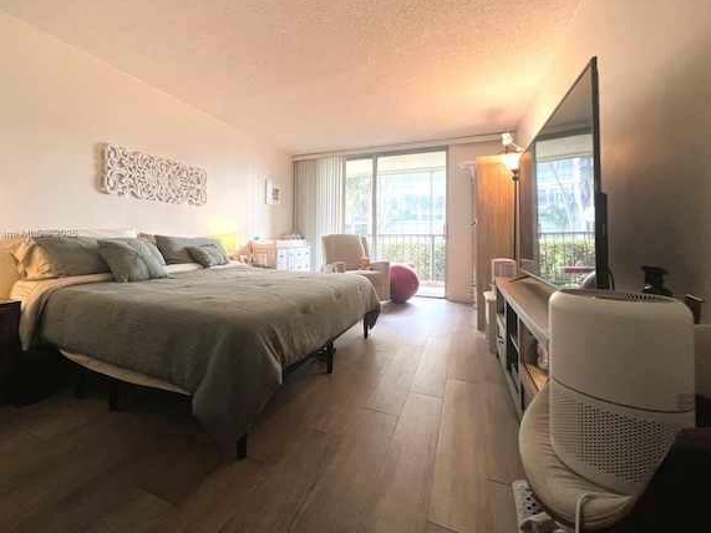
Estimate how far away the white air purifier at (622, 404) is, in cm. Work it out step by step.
Endpoints: (620, 292), (620, 494)
Actual size ≈ 37.8 cm
Size in the image = 494 - 292 = 202 px
Focal length ≈ 310 px
Depth = focal length · actual size / size in the image = 310 · 37.8 / 202 = 58.0 cm
